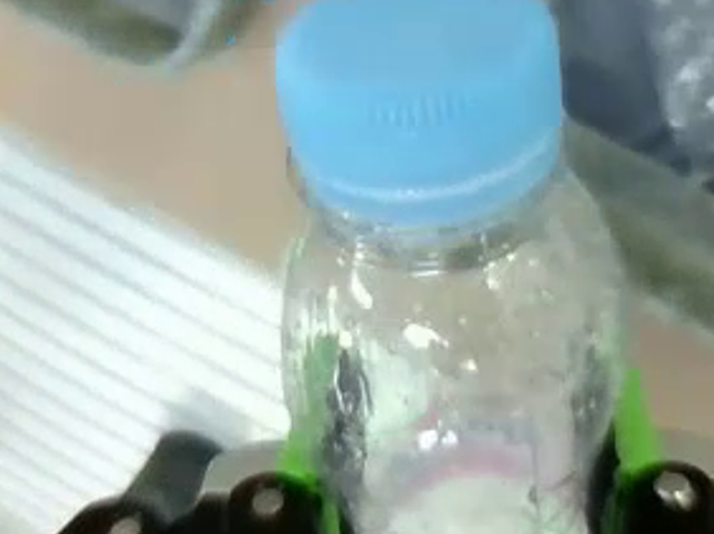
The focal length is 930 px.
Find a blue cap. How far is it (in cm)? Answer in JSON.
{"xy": [416, 77], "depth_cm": 9.1}
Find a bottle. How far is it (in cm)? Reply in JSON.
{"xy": [457, 327], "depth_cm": 10.3}
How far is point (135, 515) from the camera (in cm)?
10.4
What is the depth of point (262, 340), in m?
0.676
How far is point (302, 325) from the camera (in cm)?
11.2
